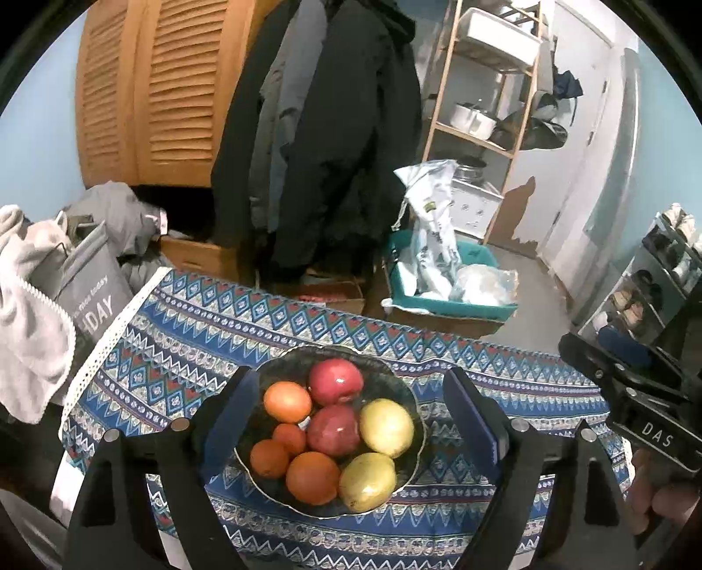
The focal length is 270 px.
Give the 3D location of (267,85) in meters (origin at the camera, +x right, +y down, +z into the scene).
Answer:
(-0.170, -0.440, 0.418)

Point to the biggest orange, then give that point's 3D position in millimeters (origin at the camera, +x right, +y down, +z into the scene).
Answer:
(313, 478), at (-39, 195, 237)

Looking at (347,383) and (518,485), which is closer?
(518,485)

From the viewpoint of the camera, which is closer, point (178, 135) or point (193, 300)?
point (193, 300)

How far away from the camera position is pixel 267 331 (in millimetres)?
432

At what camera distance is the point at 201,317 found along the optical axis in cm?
42.1

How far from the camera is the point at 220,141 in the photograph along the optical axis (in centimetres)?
54.8

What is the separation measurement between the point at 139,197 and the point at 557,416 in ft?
4.418

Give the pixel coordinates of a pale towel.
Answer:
[31,316]

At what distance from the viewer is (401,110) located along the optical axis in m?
0.514

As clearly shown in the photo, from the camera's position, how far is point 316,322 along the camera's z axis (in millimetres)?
453

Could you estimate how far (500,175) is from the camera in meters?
0.952

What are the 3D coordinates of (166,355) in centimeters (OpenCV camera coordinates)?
(-29.6, 9.7, 35.5)

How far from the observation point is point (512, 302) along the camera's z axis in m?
0.614

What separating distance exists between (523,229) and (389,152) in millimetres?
1562

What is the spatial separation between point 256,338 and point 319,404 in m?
0.160

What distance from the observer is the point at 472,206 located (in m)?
0.745

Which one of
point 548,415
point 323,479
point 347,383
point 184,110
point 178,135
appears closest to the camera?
point 323,479

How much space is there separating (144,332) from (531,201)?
2.042m
